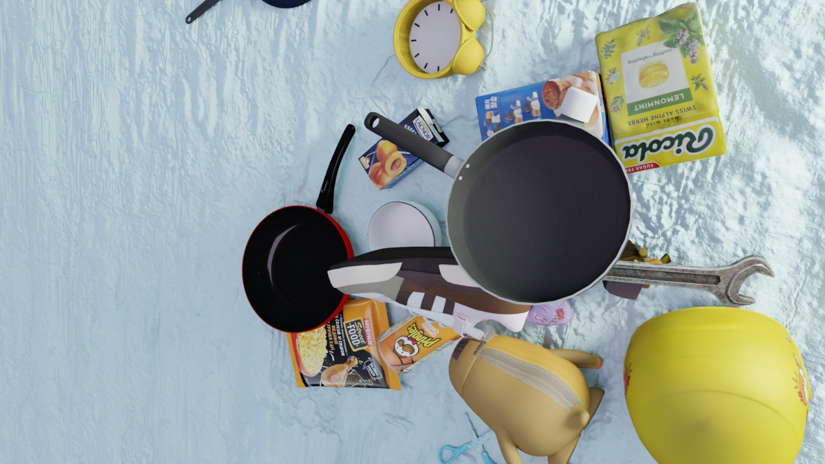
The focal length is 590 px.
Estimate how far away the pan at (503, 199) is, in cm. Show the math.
Edge pixels: (367, 115), (618, 258)
Actual size ≈ 33.6 cm
Apparent size = √((618 − 367)² + (258 − 115)²) = 289 px
Depth = focal length × actual size ÷ apparent size = 590 × 33.6 ÷ 289 = 68.6 cm
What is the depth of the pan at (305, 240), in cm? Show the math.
Edge pixels: (344, 128), (340, 310)
Actual size ≈ 29.9 cm
Apparent size = √((344 − 340)² + (310 − 128)²) = 182 px
Depth = focal length × actual size ÷ apparent size = 590 × 29.9 ÷ 182 = 96.9 cm
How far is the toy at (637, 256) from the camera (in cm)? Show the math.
Edge pixels: (646, 248), (616, 296)
Actual size ≈ 7.1 cm
Apparent size = √((646 − 616)² + (296 − 248)²) = 57 px
Depth = focal length × actual size ÷ apparent size = 590 × 7.1 ÷ 57 = 73.5 cm
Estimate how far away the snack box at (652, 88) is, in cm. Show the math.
Edge pixels: (645, 18), (675, 164)
Actual size ≈ 17.8 cm
Apparent size = √((675 − 645)² + (164 − 18)²) = 149 px
Depth = focal length × actual size ÷ apparent size = 590 × 17.8 ÷ 149 = 70.5 cm
